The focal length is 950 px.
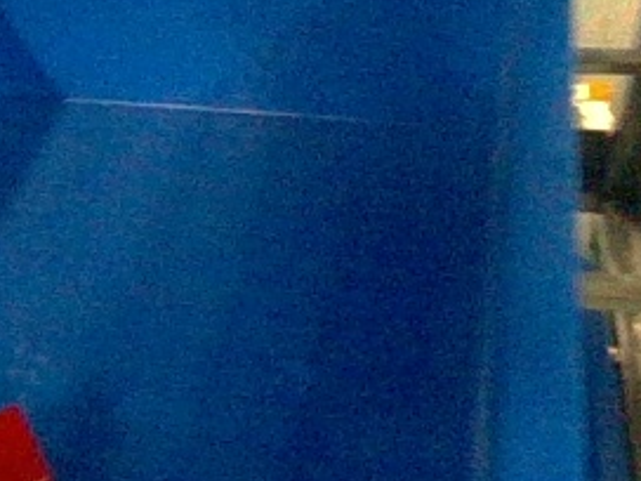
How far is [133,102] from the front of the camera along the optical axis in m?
0.532

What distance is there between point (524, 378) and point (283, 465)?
19.3cm

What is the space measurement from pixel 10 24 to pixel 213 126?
12.7cm

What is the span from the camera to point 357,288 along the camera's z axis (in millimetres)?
442

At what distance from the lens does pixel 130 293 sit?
1.457ft

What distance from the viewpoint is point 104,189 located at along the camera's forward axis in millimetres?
490

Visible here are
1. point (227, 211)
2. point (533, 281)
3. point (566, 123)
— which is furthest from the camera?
point (227, 211)

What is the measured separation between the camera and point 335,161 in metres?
0.498

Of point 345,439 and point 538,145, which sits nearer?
point 538,145

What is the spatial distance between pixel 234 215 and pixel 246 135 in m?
0.059

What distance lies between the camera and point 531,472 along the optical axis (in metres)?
0.190

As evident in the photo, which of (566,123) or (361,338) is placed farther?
(361,338)

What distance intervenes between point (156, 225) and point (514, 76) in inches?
9.10

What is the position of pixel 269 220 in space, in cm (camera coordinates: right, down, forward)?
(-2.6, -1.0, 47.2)

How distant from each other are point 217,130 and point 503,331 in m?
0.321

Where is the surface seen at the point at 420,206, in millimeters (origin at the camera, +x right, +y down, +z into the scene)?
(47, -17, 473)

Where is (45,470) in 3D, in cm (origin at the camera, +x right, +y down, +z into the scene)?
(-9.9, 8.3, 33.3)

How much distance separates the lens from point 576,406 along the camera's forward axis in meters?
0.202

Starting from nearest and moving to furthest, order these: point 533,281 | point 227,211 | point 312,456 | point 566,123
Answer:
1. point 533,281
2. point 566,123
3. point 312,456
4. point 227,211

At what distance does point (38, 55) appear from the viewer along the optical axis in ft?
1.698

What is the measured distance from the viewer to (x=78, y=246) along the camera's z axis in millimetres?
464

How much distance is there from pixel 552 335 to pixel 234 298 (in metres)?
0.244
